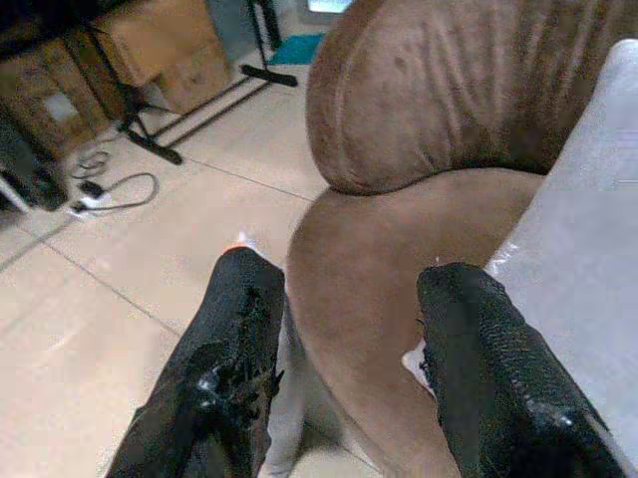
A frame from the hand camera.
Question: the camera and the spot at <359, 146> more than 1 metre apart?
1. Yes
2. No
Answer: 2

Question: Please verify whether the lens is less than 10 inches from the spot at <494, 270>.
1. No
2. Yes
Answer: 1

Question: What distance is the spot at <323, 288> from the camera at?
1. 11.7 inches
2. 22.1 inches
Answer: 2

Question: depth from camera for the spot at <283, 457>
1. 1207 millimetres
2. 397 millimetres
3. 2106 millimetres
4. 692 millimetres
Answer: 4

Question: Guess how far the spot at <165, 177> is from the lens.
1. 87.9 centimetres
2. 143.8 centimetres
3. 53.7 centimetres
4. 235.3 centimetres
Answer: 2

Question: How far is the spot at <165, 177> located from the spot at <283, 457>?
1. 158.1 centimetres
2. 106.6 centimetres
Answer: 2

